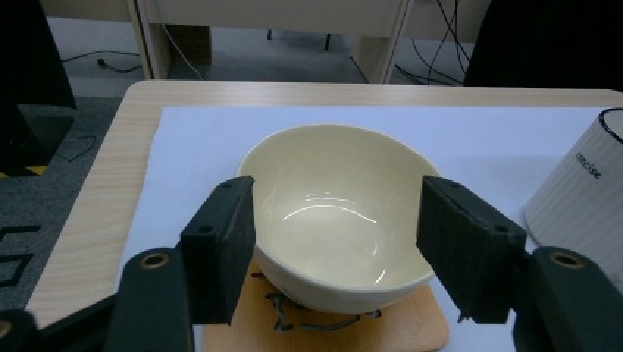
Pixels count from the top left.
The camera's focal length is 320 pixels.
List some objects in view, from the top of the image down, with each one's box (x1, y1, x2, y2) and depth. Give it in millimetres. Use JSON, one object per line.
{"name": "white paper sheet", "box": [123, 107, 605, 351], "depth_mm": 336}
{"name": "white ribbed cup", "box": [525, 109, 623, 292], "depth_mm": 213}
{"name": "wooden cutting board", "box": [203, 264, 448, 352], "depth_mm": 179}

